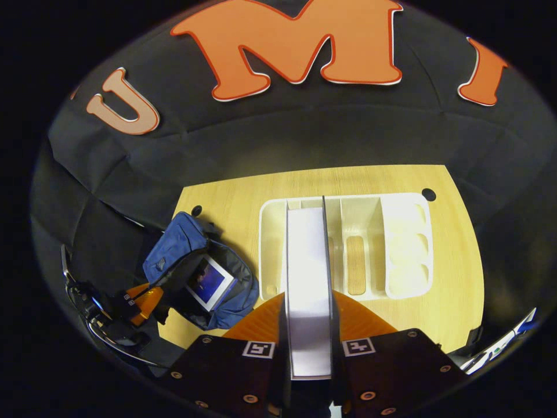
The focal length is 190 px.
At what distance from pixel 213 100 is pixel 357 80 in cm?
28.9

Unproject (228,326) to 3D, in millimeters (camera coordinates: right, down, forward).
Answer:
(-154, 369, 415)

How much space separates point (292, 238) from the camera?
147 mm

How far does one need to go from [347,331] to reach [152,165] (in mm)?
642

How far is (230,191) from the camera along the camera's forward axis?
696 millimetres

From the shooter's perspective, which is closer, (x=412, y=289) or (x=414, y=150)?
(x=412, y=289)

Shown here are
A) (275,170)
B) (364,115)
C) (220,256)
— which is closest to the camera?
(364,115)

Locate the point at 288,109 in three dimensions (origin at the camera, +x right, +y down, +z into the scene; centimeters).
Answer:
(1.5, -24.2, 34.8)

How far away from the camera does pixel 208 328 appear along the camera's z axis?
0.396 m

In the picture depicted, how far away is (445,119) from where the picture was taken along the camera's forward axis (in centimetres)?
26.3

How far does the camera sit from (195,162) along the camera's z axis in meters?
0.573

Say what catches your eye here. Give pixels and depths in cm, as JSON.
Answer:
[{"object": "bench", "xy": [457, 256], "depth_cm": 34.7}, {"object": "bookshelf", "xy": [405, 244], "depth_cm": 28.9}]

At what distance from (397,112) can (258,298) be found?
637mm

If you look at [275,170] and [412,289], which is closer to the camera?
[412,289]

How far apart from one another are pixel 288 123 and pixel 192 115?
237 mm

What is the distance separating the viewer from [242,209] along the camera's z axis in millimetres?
639

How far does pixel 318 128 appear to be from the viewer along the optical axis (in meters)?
0.405

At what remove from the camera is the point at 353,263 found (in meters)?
0.435
